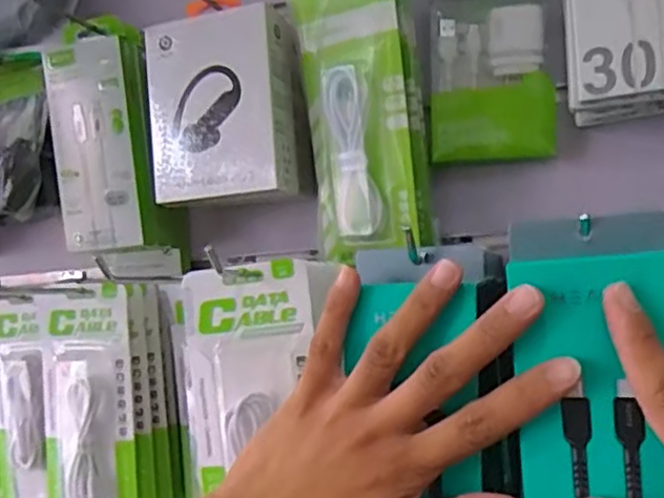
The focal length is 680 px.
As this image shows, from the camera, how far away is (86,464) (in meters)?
0.489

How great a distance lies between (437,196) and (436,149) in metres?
0.039

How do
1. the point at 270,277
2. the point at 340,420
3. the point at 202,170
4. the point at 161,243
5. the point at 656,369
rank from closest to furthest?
the point at 656,369 → the point at 340,420 → the point at 270,277 → the point at 202,170 → the point at 161,243

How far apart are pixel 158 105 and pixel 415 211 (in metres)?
0.200

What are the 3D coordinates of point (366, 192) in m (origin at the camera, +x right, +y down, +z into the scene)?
(0.023, -0.038, 0.463)

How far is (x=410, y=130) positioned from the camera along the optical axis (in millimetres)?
455

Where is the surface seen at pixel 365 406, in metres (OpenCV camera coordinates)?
(0.016, 0.075, 0.321)

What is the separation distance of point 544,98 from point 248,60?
8.11 inches

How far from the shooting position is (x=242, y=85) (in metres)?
0.472

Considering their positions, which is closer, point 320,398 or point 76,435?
point 320,398

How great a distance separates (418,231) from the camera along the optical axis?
469 mm

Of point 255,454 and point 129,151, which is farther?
point 129,151

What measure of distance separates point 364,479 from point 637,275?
149 mm

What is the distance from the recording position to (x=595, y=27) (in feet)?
1.342

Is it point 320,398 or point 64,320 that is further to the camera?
point 64,320

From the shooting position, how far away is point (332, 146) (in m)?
0.471

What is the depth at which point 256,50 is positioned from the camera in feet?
1.516

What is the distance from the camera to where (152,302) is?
53.6 cm

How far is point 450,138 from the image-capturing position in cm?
49.4

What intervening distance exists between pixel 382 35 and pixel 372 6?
2.2cm

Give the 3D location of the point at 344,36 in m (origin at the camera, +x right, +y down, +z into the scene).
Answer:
(0.008, -0.140, 0.455)

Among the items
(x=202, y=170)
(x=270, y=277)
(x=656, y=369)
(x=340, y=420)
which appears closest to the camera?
(x=656, y=369)

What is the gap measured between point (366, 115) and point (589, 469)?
0.257 m
